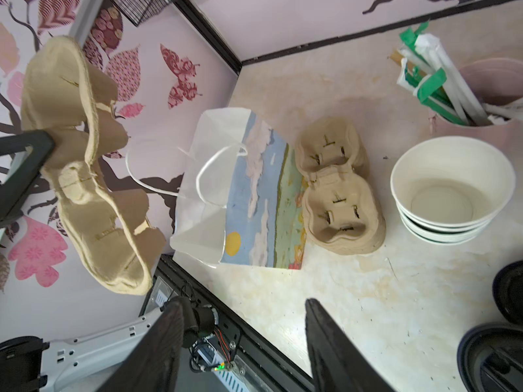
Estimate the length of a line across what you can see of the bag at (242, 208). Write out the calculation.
Physical span ≈ 19.6 cm
Endpoints: (234, 263), (256, 117)
Span in pixels = √((256 − 234)² + (263 − 117)²) = 148 px
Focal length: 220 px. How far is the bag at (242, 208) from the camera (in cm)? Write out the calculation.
Distance = focal length × physical span / span in pixels = 220 × 19.6 / 148 = 29.1 cm
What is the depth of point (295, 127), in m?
0.597
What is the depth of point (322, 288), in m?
0.433
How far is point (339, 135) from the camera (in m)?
0.393
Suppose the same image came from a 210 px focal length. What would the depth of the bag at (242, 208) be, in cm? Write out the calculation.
Distance = focal length × physical span / span in pixels = 210 × 19.6 / 148 = 27.8 cm
